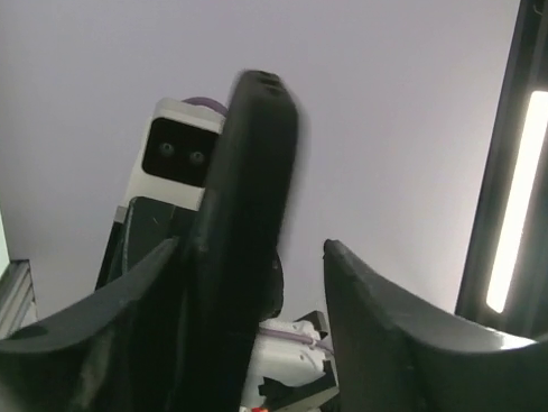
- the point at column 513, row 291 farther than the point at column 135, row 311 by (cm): 240.0
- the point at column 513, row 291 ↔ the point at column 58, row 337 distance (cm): 281.5
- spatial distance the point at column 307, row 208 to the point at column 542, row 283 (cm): 196.6
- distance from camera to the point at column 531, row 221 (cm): 233.3
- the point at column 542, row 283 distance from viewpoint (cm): 228.8
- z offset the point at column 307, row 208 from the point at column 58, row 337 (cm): 81.0
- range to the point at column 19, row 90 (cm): 65.4
